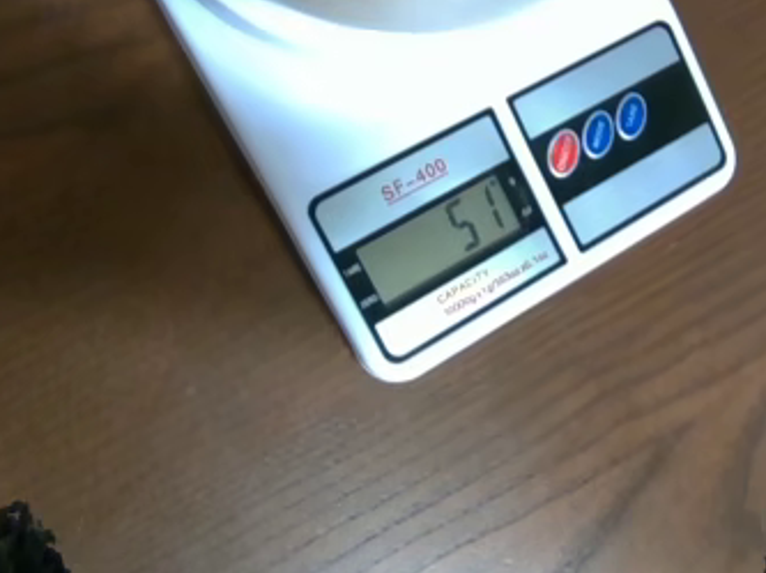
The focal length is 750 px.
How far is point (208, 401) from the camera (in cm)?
22.3
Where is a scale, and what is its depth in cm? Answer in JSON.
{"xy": [475, 155], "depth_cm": 23.2}
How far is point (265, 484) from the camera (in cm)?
22.5
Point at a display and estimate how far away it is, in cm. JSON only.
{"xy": [470, 219], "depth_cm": 23.1}
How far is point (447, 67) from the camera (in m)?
0.230
